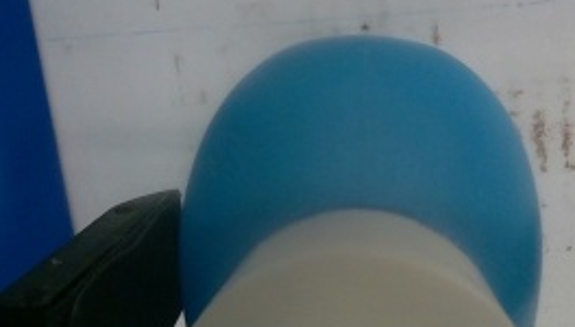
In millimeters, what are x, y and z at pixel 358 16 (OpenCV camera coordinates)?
(32, -66, 210)

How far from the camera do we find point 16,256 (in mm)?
214

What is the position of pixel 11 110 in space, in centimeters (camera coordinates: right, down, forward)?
(-11.5, -2.2, 21.7)

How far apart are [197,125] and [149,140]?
25 millimetres

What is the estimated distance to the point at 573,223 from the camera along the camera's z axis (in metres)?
0.21

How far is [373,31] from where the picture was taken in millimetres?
210

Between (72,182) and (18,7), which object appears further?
(72,182)

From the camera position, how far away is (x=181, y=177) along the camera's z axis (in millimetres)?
238

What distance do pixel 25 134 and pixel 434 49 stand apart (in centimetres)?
18.2

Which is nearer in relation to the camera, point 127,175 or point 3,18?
point 3,18

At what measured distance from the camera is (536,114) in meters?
0.20

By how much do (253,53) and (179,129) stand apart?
0.05 m

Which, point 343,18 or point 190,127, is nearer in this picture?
point 343,18

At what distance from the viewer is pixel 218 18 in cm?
22.1

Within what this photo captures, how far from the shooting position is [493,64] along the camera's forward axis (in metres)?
0.20

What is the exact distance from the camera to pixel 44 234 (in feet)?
0.76

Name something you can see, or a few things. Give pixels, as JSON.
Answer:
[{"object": "white cap", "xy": [362, 275]}]

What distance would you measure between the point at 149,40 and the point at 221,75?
36 millimetres
